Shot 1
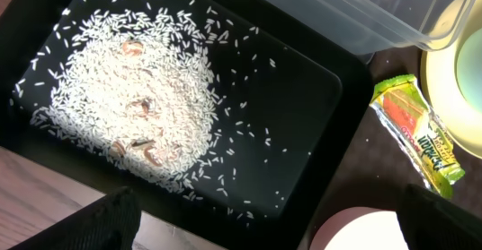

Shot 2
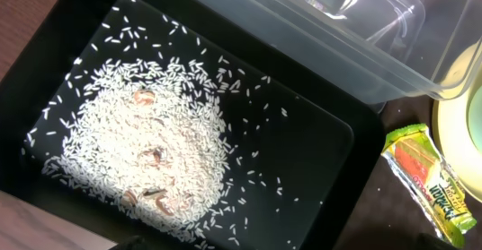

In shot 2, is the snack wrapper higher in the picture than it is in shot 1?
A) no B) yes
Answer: A
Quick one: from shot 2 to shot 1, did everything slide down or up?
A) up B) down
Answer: A
